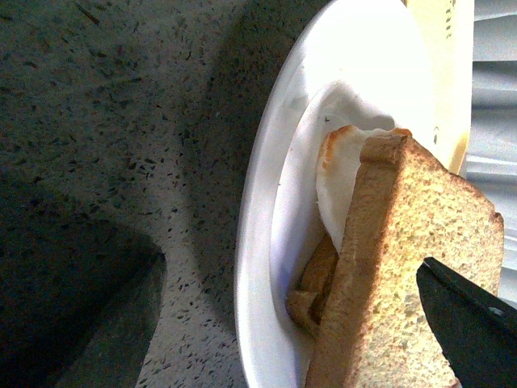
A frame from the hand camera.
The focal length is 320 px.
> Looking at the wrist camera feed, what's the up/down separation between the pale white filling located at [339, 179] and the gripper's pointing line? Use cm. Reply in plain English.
Jog 0.3 cm up.
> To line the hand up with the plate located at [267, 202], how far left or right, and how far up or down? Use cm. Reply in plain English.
Shift 0.6 cm left and 2.2 cm up.
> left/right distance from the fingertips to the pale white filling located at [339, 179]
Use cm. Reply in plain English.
2.9 cm right, more or less.
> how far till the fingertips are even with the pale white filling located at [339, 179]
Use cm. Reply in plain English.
Close to 5.6 cm.
